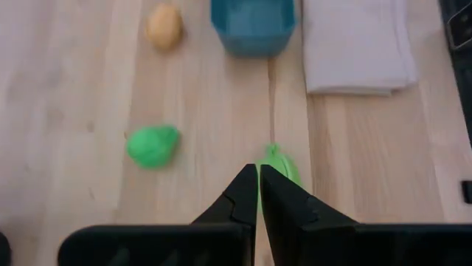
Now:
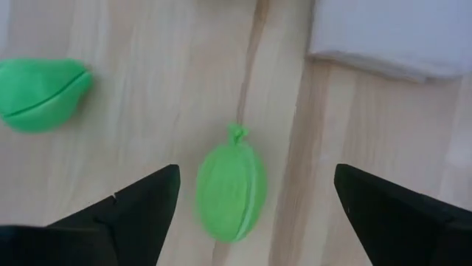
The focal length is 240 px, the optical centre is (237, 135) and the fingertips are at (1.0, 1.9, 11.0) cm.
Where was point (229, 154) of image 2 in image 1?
[270, 162]
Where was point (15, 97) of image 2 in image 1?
[145, 146]
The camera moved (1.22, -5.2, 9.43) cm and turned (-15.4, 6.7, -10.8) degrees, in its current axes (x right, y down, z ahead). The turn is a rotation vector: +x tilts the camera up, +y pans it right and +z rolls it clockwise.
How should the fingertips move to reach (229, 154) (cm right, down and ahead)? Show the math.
Same point in image 1: (270, 162)
Lens distortion: small
Without the rotation = (270, 162) rotated by (15.4, -6.7, 10.8) degrees = (242, 100)
Parallax in y = 100 - 154 = -54 px
Pixels from centre = 100 - 135 = -35 px
Depth = (focal length · move down - pixels from centre · move ahead) / parallax = (240 · (-5.2) - (-35) · 9.43) / (-54) = (-1248 - (-330.05)) / (-54) = -917.95 / (-54) = 17.0 cm
Right of the camera = (x - centre x) · depth / focal length = (229 - 237) · 17.0 / 240 = -0.6 cm
Down from the camera = (y - centre y) · depth / focal length = (154 - 135) · 17.0 / 240 = 1.3 cm
From the fingertips = (right, down, depth) - fingertips = (-0.6, 1.3, 17.0) - (1.0, 1.9, 11.0) = (-1.6, -0.6, 6.0) cm
Between the fingers? no
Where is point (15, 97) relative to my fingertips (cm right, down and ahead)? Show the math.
Same point in image 1: (145, 146)
Lens distortion: small
Without the rotation = (145, 146) rotated by (15.4, -6.7, 10.8) degrees = (113, 57)
Parallax in x = 113 - 15 = 98 px
Pixels from centre = 113 - 237 = -124 px
Depth = (focal length · move right - pixels from centre · move ahead) / parallax = (240 · 1.22 - (-124) · 9.43) / 98 = (292.8 - (-1169.32)) / 98 = 1462.12 / 98 = 14.9 cm
Right of the camera ≈ -14.0 cm
Down from the camera ≈ -2.4 cm
From the fingertips = (right, down, depth) - fingertips = (-14.0, -2.4, 14.9) - (1.0, 1.9, 11.0) = (-15.0, -4.3, 3.9) cm
Between the fingers? no
